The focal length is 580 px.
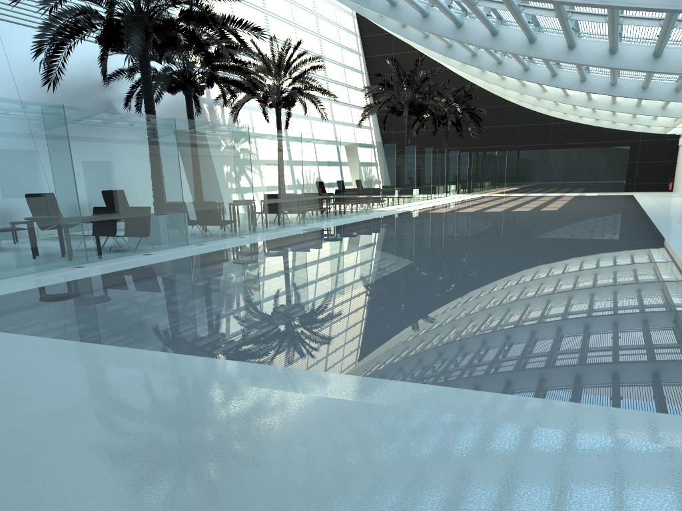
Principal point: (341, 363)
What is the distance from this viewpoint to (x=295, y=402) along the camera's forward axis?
380 centimetres

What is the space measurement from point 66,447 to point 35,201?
7707 millimetres

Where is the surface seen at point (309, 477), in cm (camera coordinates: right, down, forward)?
(-16, 56, 286)

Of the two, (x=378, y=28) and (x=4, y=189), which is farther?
(x=378, y=28)

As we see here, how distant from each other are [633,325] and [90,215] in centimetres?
907

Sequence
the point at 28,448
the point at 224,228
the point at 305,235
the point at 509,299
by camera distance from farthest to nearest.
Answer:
the point at 305,235, the point at 224,228, the point at 509,299, the point at 28,448

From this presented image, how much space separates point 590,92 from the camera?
1934cm

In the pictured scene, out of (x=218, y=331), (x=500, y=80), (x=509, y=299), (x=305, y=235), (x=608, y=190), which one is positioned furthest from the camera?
(x=608, y=190)

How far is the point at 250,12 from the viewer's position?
90.0ft

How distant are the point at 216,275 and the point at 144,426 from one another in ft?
19.8

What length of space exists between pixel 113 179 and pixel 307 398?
349 inches

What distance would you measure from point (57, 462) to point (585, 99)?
27.3 metres

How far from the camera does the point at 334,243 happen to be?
43.1 ft

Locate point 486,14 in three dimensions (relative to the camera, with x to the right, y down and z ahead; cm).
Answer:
(334, -801, 1331)

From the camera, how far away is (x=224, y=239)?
46.4 feet

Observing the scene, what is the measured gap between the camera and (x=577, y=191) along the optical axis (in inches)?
1416

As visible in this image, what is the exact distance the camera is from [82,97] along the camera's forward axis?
18062 mm

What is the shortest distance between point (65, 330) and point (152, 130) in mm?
7155

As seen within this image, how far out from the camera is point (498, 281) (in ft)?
26.4

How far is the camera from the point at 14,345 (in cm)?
541

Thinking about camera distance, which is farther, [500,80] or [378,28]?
[378,28]

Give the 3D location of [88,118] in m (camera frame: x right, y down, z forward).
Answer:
(-4.43, -4.30, 10.18)

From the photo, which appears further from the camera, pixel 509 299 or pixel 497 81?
pixel 497 81
